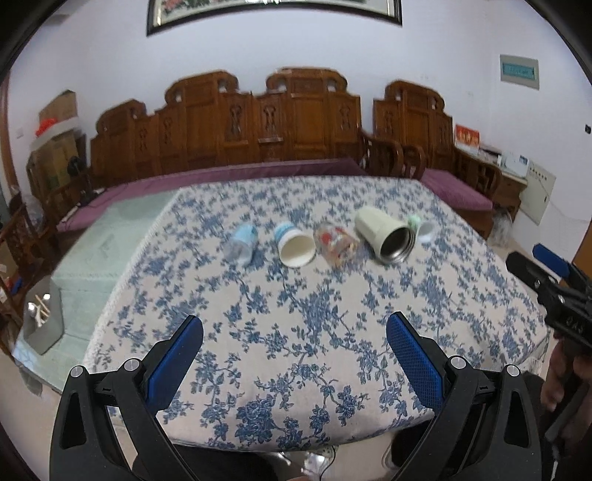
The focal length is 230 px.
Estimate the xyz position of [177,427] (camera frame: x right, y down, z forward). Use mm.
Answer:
(-153, 229, 198)

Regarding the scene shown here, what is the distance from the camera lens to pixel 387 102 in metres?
1.238

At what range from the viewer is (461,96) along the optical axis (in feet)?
3.710

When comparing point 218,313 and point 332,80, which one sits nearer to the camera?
point 218,313

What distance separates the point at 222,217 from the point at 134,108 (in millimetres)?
1448

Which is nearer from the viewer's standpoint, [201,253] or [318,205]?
[201,253]

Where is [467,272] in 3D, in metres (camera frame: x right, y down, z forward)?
(0.398, 0.050, 0.418)

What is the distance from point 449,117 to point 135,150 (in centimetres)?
239.6

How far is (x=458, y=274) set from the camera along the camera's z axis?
41.6cm

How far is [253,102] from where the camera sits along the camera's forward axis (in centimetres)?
121.0

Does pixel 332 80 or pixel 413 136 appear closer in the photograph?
pixel 332 80

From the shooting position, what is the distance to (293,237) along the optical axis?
417 millimetres

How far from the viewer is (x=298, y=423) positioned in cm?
22.0

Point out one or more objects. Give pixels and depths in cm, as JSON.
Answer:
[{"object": "light blue cup", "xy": [242, 242], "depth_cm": 42.8}, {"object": "tumbler", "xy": [385, 237], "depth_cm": 40.0}]

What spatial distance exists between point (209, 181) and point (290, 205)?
71.8 cm

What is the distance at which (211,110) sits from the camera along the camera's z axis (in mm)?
1203

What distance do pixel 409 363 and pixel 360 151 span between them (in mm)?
1449

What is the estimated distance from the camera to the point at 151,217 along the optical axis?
0.628m
